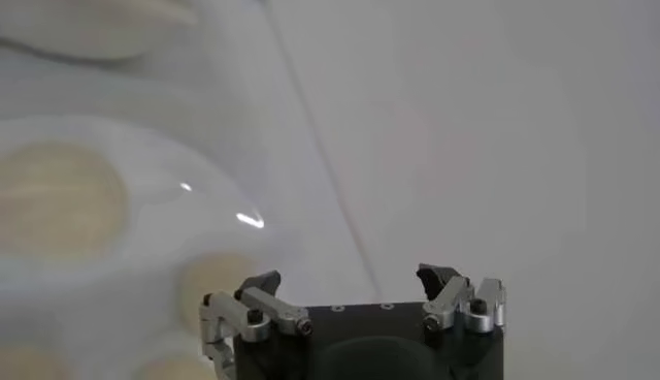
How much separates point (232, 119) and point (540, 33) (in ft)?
1.38

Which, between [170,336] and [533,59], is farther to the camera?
[533,59]

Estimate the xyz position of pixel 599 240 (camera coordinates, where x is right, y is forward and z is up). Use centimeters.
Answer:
(34.0, 42.9, -5.5)

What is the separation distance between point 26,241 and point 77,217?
0.04m

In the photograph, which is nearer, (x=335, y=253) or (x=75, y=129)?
(x=75, y=129)

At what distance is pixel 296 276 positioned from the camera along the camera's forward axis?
44.7cm

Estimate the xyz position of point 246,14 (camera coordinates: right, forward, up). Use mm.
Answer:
(-152, 597, 321)

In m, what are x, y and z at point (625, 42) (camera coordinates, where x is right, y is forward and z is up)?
(0.342, 0.394, 0.180)

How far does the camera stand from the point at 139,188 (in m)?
0.30

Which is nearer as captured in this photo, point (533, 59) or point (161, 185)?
point (161, 185)

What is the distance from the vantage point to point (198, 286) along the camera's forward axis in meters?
0.32

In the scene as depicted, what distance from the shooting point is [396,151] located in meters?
0.55

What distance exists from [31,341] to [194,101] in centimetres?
29.3

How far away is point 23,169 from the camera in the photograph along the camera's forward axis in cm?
23.1

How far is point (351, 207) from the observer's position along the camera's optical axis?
0.60 meters

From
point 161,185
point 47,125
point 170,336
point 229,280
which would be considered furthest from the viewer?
point 229,280

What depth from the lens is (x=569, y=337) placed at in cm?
46.0

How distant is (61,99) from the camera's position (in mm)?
288

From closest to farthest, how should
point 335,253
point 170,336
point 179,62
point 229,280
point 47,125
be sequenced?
1. point 47,125
2. point 170,336
3. point 229,280
4. point 179,62
5. point 335,253

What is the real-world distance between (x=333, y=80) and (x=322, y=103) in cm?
4.5

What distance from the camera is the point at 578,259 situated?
1.457ft

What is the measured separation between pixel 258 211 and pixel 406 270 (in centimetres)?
27.7

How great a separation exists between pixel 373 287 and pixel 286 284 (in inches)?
8.88
